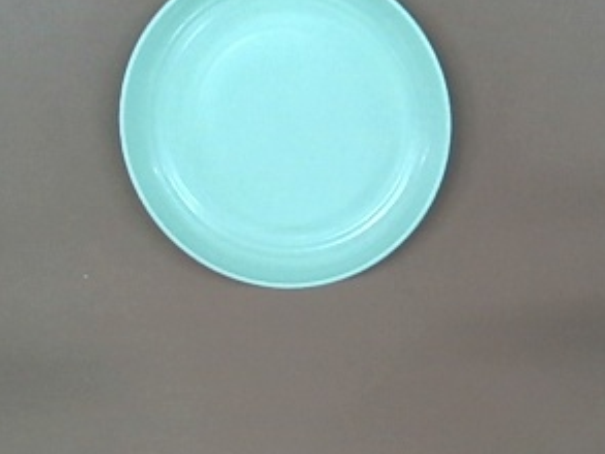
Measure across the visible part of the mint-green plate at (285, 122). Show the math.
Actual size ≈ 19.7 cm
Edges: (120, 121), (449, 121)
Apparent size = 449 − 120 = 329 px
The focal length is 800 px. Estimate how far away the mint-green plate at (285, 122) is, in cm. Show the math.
Distance = focal length × actual size / apparent size = 800 × 19.7 / 329 = 47.9 cm
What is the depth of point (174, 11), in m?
0.461
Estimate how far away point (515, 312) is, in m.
0.545
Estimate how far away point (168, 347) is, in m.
0.549
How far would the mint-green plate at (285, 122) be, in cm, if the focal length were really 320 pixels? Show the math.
Distance = focal length × actual size / apparent size = 320 × 19.7 / 329 = 19.2 cm
